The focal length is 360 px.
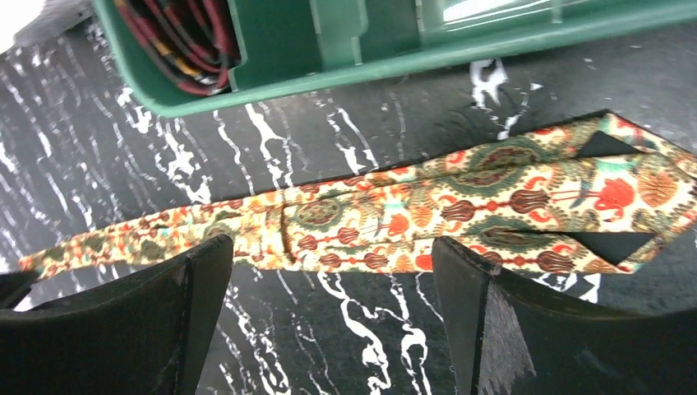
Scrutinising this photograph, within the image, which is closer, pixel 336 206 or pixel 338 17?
pixel 338 17

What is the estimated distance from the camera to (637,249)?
0.543 feet

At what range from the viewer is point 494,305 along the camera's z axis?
8.7 cm

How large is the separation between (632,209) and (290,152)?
0.194 metres

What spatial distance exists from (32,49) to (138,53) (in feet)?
0.936

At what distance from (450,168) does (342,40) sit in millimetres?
93

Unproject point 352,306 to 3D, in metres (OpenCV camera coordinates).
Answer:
(0.002, 0.082, 0.278)

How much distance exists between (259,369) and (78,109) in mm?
321

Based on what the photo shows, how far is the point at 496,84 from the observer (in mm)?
174

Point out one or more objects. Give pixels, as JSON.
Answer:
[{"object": "tie", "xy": [494, 197]}]

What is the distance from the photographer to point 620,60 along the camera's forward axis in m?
0.150

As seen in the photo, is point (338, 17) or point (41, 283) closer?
point (338, 17)

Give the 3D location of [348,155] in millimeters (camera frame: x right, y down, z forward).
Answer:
(0, -29, 229)

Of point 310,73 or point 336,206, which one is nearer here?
point 310,73

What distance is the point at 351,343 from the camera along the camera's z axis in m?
0.295

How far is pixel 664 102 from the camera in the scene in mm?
148

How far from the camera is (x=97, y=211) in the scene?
40.9cm

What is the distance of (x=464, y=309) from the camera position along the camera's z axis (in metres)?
0.108
